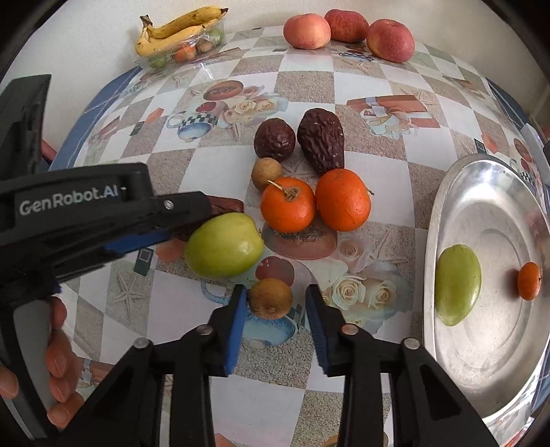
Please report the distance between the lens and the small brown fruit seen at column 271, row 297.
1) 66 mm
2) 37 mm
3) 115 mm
3
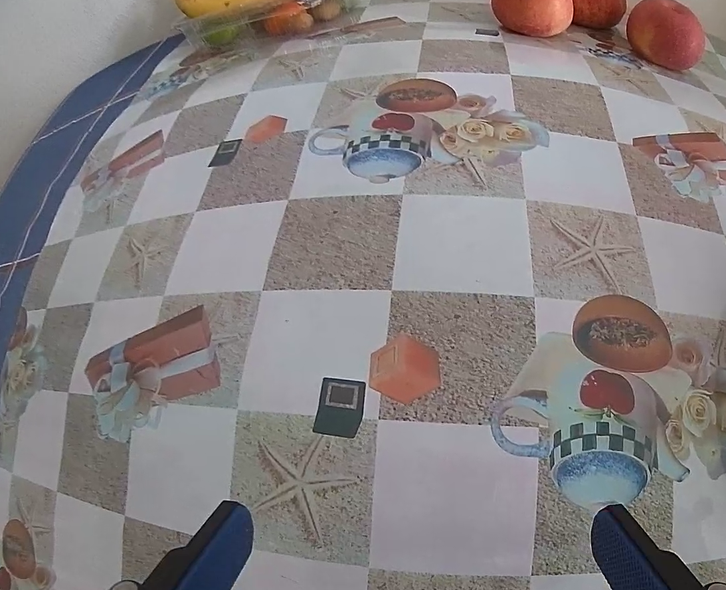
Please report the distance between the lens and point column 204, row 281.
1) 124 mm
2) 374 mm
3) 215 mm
3
